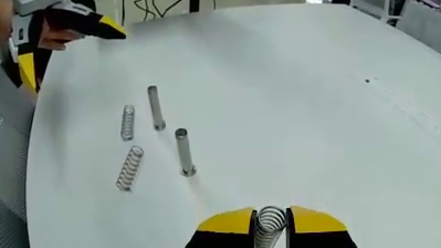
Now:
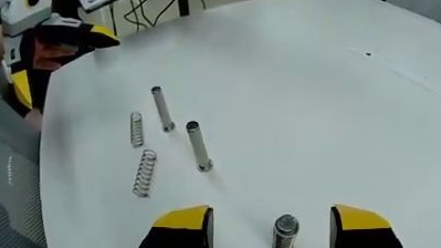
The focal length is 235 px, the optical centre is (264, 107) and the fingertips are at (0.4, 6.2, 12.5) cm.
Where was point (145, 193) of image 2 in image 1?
[127, 187]
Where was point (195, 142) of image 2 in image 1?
[181, 147]
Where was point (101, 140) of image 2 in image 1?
[92, 126]
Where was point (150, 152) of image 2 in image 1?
[138, 148]
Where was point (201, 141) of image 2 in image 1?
[188, 147]
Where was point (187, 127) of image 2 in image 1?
[176, 134]
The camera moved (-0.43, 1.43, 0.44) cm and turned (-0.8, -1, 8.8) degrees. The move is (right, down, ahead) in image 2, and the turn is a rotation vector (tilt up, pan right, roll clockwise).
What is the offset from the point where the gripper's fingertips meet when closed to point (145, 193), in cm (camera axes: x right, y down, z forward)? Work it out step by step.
Same point in image 1: (127, 187)
Lens distortion: too large to triangulate
Depth ≈ 20.0 cm
Right of the camera ≈ -11.7 cm
Down from the camera ≈ 8.5 cm
From the fingertips = (right, down, depth) - fingertips = (-11.7, 8.5, 20.0) - (0.4, 6.2, 12.5) = (-12.1, 2.3, 7.5) cm
If I closed now, would that point be between the fingertips? no
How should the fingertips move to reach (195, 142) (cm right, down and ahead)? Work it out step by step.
Same point in image 1: (181, 147)
Lens distortion: too large to triangulate
Depth ≈ 20.1 cm
Right of the camera ≈ -6.1 cm
Down from the camera ≈ 3.1 cm
From the fingertips = (right, down, depth) - fingertips = (-6.1, 3.1, 20.1) - (0.4, 6.2, 12.5) = (-6.5, -3.1, 7.6) cm
If I closed now, would that point be between the fingertips? no
